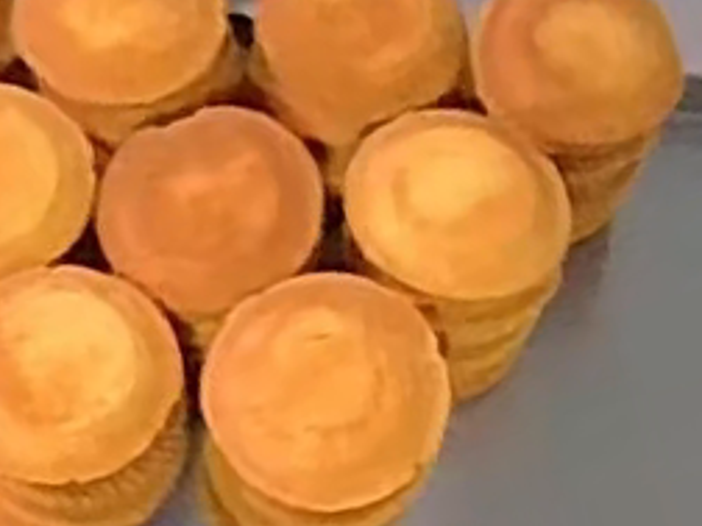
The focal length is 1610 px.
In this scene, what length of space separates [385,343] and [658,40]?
15.0 cm

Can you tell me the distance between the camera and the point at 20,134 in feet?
1.714

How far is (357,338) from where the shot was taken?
1.606ft

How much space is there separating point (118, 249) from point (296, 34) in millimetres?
96

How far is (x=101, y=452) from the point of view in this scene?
1.563ft

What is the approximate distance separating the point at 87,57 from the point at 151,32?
23 mm

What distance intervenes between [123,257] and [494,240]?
118 millimetres

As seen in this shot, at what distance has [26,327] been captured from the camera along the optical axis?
1.605ft

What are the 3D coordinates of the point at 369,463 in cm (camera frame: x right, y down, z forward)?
(0.5, 6.0, 48.4)

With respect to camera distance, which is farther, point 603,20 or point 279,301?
point 603,20

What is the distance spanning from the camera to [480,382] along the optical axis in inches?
22.06

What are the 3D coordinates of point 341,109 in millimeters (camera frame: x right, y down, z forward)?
(-3, -52, 543)

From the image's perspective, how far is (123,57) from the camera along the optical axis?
1.755 ft

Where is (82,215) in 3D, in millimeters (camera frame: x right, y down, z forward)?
(-87, -15, 517)

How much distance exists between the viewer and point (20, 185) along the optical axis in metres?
0.515

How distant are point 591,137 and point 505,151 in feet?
0.120

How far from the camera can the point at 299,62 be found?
542mm

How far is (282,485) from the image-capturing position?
47.9 cm

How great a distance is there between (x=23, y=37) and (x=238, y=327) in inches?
5.06
